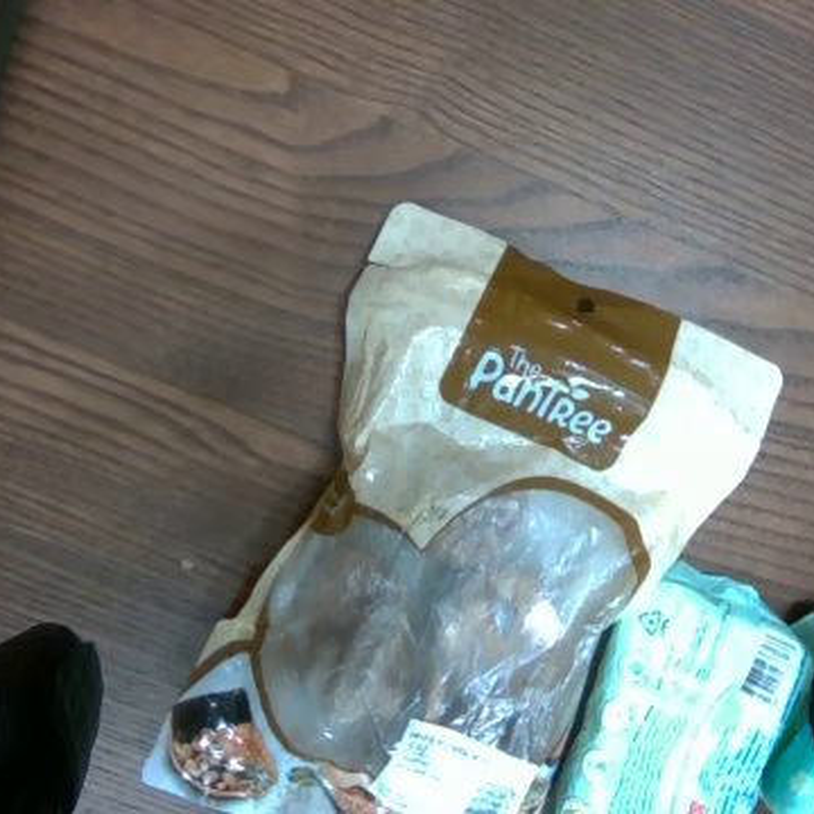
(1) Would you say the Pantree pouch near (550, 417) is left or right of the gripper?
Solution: right
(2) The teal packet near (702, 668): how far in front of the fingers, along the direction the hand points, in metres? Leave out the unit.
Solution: 0.130
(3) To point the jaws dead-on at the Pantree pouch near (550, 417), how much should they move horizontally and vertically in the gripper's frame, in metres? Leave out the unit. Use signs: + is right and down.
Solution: [0.036, 0.041]
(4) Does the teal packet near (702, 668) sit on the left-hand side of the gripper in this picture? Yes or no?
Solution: No.
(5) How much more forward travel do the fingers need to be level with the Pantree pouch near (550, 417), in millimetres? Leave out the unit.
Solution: 154
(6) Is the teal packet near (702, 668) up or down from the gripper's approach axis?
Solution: down
